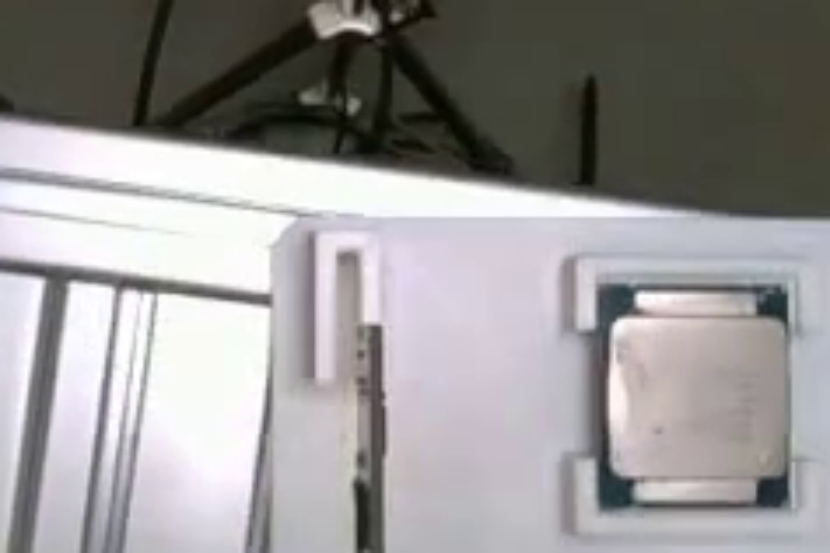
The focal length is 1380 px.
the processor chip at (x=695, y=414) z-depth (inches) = 13
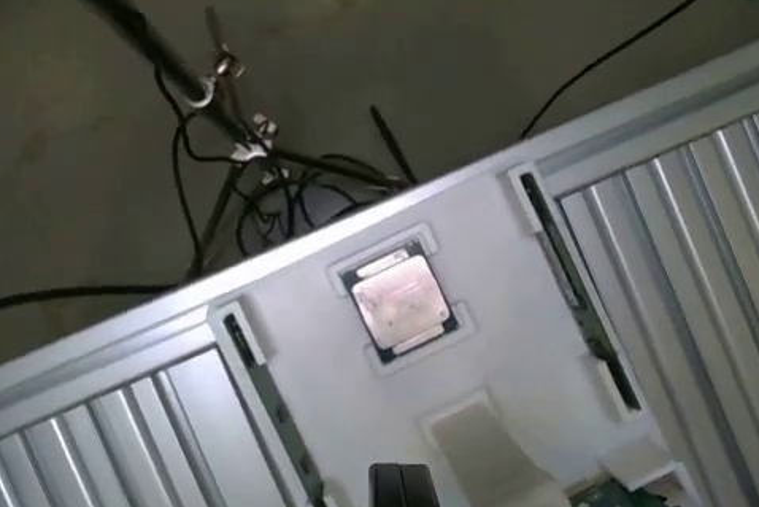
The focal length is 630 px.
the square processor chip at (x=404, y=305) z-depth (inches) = 13
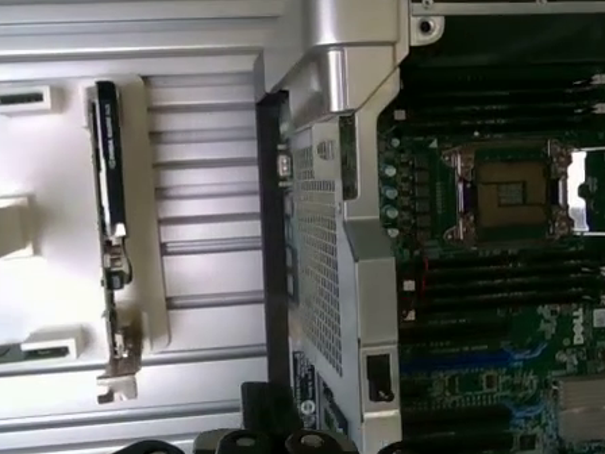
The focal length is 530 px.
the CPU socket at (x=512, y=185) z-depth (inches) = 15
